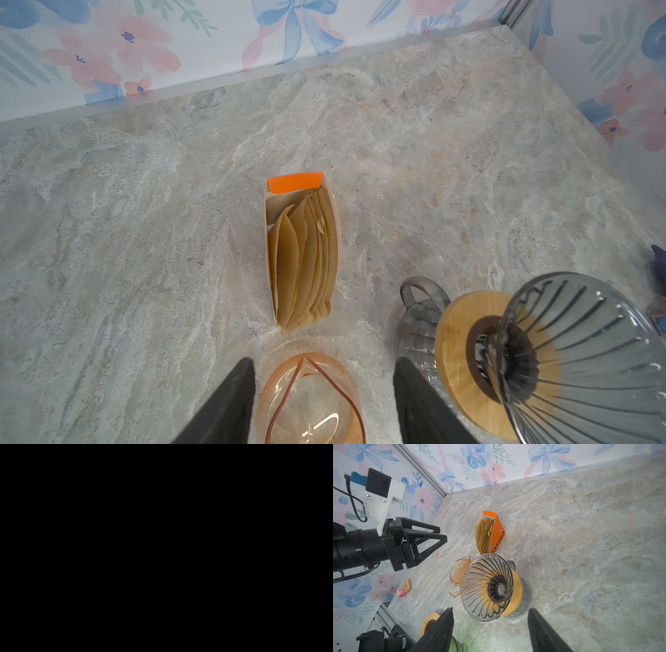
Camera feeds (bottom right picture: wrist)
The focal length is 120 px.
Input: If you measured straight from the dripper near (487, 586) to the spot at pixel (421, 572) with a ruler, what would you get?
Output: 46 cm.
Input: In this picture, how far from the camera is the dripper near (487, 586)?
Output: 28 cm.
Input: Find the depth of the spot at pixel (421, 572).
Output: 59 cm.
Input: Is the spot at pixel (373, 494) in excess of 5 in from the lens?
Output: Yes.
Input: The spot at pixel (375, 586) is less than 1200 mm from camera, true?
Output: Yes.
